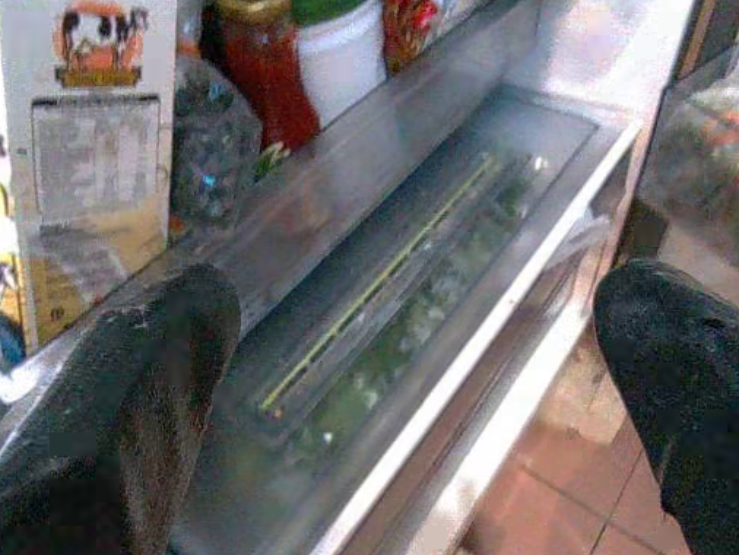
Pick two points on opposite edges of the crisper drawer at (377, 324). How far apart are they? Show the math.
Real span ≈ 13.0 cm
Edges: (314, 271), (456, 390)
Span in pixels = √((456 - 314)² + (390 - 271)²) = 185 px
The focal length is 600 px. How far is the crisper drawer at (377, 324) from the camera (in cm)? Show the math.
Distance from the camera = focal length × real span / span in pixels = 600 × 13.0 / 185 = 42.2 cm
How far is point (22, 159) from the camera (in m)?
0.217
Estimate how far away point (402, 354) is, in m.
0.400
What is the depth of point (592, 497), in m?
0.690
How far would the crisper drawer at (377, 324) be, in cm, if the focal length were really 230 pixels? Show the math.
Distance from the camera = focal length × real span / span in pixels = 230 × 13.0 / 185 = 16.2 cm
